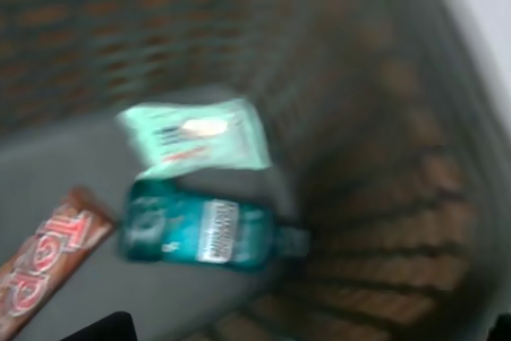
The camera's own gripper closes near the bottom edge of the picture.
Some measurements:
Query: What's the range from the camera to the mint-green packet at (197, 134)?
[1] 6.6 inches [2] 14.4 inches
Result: 2
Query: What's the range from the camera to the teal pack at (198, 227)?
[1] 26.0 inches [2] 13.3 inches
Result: 2
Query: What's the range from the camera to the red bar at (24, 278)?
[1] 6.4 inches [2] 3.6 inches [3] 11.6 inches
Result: 3
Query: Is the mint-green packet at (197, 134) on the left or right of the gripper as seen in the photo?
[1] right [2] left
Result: 2
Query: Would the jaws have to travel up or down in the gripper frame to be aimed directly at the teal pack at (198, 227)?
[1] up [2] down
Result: 2
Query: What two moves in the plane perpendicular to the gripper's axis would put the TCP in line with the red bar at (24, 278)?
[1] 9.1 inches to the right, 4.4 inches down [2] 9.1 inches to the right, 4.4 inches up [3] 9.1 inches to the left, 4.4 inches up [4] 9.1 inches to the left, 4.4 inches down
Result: 4
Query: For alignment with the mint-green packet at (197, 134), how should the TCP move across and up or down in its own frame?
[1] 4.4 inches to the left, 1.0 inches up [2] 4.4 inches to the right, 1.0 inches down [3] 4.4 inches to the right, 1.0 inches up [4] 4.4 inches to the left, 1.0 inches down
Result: 4
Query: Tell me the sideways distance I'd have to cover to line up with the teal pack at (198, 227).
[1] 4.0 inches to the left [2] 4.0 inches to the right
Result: 1
